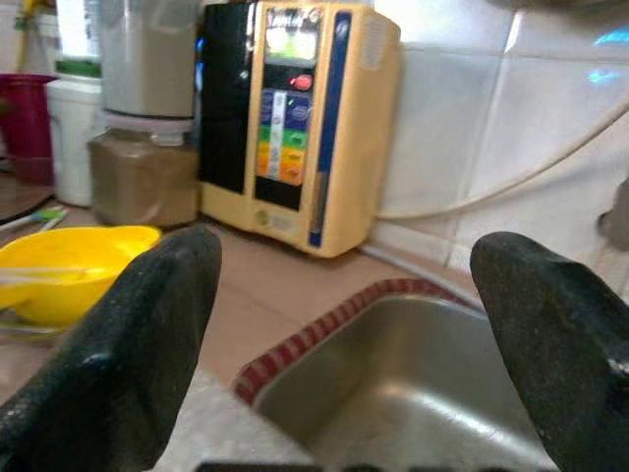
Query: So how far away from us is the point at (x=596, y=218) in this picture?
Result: 43.5 cm
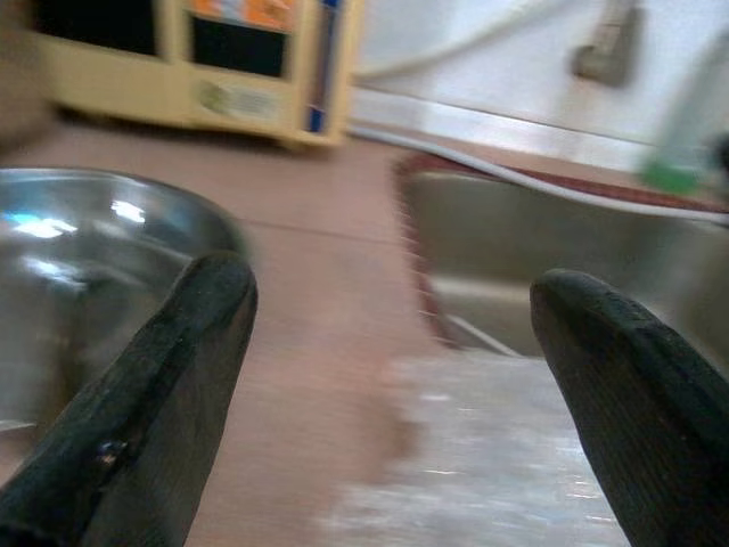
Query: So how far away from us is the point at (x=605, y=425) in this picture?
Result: 7.5 cm
